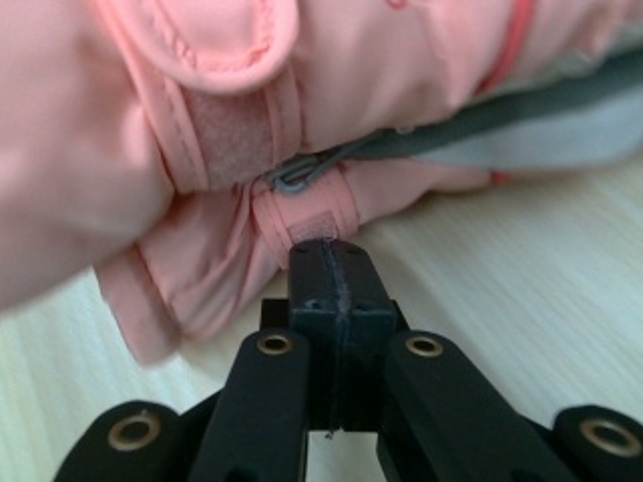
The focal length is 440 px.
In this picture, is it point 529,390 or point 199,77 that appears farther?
point 529,390

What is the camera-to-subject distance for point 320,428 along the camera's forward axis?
0.081m

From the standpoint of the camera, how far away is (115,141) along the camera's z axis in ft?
0.214

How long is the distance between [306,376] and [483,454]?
2.4cm

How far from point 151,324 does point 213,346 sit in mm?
17

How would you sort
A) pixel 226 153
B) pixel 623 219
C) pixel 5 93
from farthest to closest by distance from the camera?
pixel 623 219, pixel 226 153, pixel 5 93

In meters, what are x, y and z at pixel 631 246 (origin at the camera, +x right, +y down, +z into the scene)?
(0.078, 0.001, 0.117)

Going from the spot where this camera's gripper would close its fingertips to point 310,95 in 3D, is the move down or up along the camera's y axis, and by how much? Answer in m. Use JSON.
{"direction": "up", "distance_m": 0.037}

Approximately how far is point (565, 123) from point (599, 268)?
40mm

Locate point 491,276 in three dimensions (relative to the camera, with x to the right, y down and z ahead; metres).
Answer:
(0.044, 0.009, 0.119)

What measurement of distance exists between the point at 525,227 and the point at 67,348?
138 mm

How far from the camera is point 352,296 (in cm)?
7.9

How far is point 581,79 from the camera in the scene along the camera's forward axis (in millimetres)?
99

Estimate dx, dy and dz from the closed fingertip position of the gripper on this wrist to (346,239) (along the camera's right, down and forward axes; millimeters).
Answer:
(8, -7, -5)

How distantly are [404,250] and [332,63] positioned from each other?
0.056m

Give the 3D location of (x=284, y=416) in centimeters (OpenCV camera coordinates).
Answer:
(-0.5, 2.2, 5.5)

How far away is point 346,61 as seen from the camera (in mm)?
87

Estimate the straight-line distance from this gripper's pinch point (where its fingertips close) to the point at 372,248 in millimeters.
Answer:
16

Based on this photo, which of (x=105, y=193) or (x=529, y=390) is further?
(x=529, y=390)

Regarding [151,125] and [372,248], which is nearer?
[151,125]

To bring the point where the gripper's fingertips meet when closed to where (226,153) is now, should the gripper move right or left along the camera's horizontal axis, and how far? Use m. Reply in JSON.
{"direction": "left", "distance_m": 0.018}

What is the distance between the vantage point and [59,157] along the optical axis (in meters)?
0.062

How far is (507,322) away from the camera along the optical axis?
0.376ft

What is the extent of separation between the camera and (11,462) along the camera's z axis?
0.119 m

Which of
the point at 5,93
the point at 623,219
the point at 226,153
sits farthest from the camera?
the point at 623,219

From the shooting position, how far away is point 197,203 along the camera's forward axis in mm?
95

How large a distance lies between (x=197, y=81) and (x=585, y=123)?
8.3 cm
